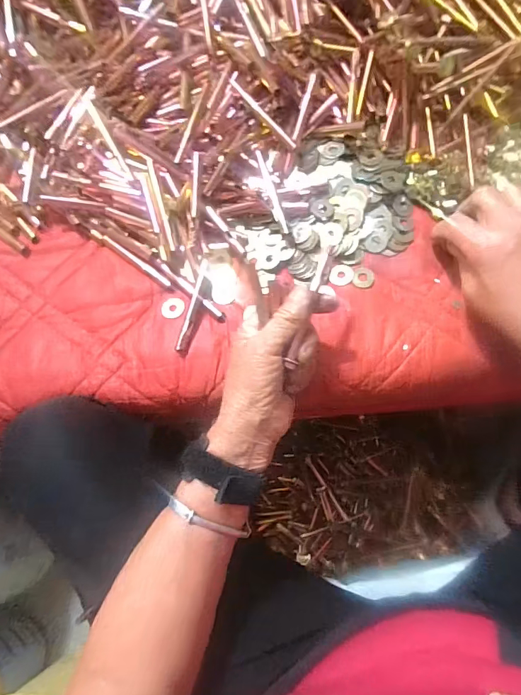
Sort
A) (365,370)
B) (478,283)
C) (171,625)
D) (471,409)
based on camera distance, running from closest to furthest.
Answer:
(171,625) < (478,283) < (365,370) < (471,409)

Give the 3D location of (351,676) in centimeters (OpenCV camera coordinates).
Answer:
(6.6, 23.9, 29.1)

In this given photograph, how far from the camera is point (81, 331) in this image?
414 millimetres

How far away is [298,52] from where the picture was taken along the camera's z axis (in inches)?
17.16

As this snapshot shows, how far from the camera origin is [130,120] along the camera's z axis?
427mm

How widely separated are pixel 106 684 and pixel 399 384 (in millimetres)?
317

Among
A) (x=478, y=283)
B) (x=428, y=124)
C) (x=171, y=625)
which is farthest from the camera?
(x=428, y=124)

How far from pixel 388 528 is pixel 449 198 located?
0.470 meters

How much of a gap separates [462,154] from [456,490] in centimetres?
55.0

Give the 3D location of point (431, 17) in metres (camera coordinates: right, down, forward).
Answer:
(0.158, -0.302, 0.409)

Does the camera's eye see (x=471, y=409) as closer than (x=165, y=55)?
No

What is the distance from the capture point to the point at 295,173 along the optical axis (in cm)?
43.2

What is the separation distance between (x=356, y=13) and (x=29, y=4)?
1.135 feet

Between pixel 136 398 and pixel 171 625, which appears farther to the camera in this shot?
pixel 136 398

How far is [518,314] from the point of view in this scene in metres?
0.308

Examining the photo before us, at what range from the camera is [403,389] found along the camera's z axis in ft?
1.253

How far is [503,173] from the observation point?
1.329 ft

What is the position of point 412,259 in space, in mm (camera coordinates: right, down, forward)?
(144, -82, 405)

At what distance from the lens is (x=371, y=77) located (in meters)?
0.452

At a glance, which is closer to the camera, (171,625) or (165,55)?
(171,625)

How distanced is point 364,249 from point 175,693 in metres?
0.389

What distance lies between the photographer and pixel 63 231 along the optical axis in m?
0.447

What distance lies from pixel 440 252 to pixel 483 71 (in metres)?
0.168
